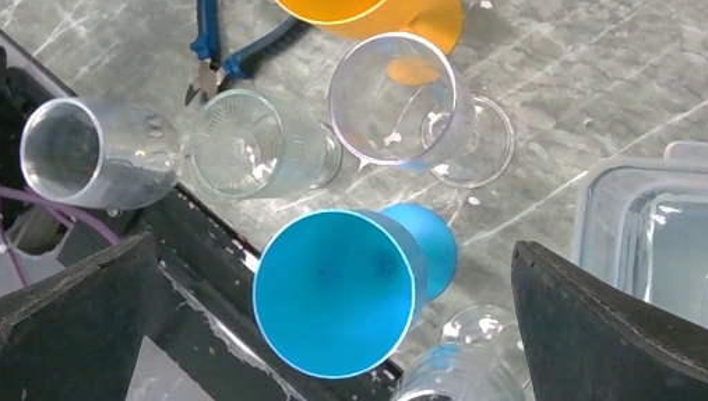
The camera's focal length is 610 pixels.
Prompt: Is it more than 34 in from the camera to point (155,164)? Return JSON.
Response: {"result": false}

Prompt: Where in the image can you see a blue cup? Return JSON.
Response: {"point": [310, 310]}

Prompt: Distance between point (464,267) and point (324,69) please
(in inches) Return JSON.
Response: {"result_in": 7.3}

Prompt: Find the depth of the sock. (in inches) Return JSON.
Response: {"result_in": null}

